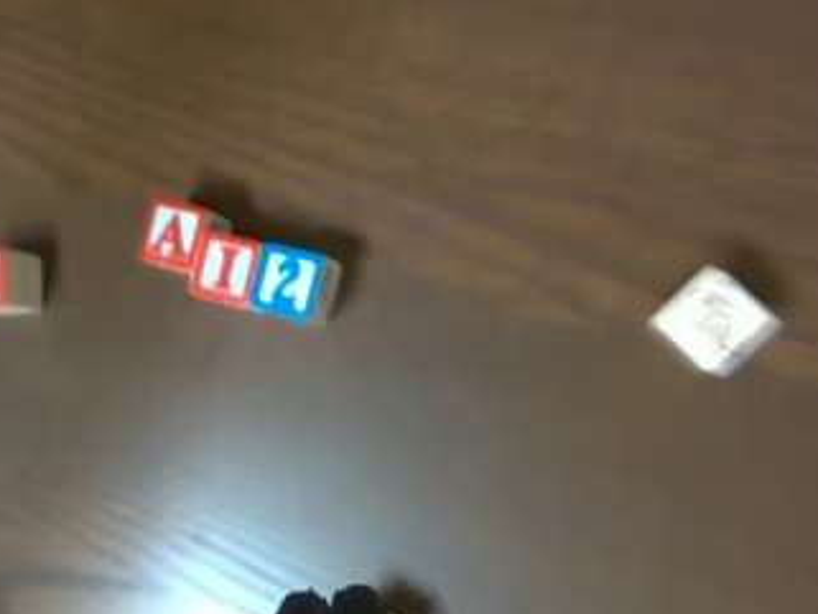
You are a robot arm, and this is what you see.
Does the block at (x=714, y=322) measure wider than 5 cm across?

no

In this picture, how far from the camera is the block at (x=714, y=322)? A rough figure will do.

about 32 cm

